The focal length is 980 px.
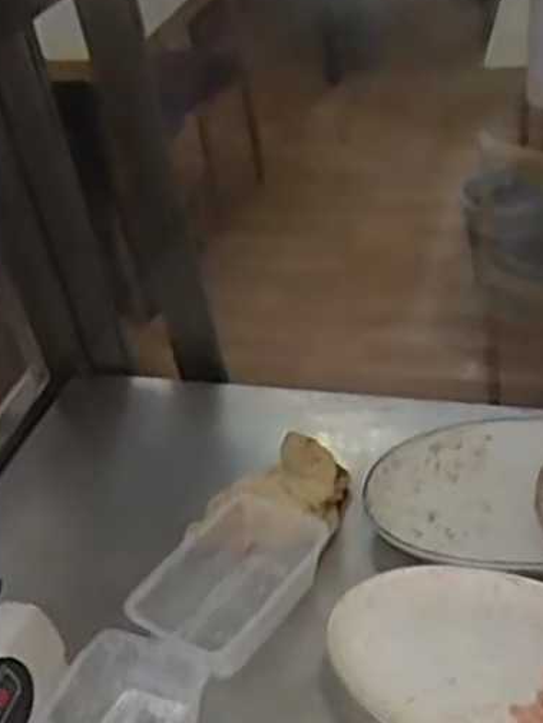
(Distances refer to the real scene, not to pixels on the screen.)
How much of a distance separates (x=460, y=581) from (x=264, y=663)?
0.604 ft

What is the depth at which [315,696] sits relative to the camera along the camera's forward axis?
0.752 m

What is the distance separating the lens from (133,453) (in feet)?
4.141

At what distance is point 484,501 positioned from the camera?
93.0cm

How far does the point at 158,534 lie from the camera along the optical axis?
1.296 meters

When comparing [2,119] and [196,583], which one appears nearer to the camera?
[196,583]

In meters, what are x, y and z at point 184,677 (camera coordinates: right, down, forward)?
(-0.071, 0.258, 0.790)

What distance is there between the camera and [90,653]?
78.6cm

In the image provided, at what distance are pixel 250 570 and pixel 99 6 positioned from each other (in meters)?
0.528

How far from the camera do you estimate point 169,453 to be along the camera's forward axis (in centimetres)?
124.9

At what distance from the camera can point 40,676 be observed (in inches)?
31.42

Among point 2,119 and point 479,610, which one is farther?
point 2,119

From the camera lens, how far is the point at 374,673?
0.774 metres

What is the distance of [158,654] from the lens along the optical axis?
809mm

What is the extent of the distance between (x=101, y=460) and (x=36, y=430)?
3.41 inches

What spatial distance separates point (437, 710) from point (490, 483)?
0.864 feet

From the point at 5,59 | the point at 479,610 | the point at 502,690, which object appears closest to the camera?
the point at 502,690

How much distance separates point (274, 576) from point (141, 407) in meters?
0.393

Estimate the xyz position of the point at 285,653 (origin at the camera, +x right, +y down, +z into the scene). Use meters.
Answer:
(0.012, 0.251, 0.826)

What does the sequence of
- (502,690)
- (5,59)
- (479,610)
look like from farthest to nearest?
(5,59) > (479,610) > (502,690)

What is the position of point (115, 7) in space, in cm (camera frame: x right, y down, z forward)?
(-13.7, -31.5, 92.7)

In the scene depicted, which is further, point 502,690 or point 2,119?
point 2,119

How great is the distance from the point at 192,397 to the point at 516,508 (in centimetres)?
44.1
